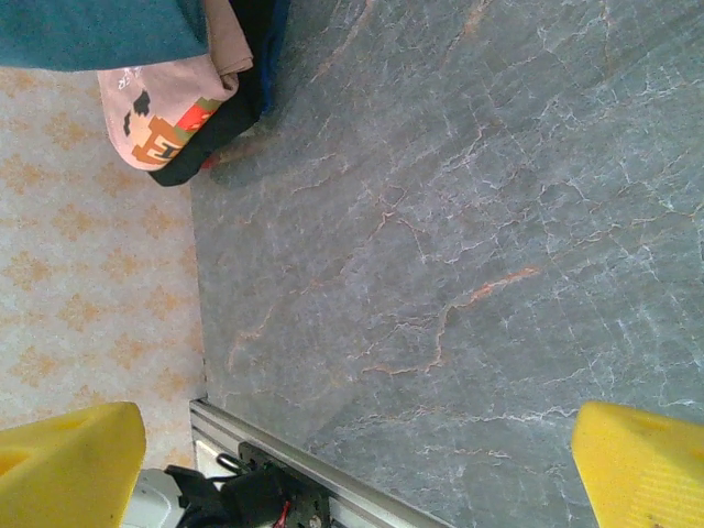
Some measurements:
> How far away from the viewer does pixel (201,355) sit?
Around 78.3 centimeters.
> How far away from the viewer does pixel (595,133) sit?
Around 22.8 centimeters.
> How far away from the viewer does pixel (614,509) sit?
Around 8.1 centimeters.
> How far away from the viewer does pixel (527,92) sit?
Around 25.6 centimeters.
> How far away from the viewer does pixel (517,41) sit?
Around 25.8 centimeters.
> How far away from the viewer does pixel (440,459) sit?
Around 32.7 centimeters.
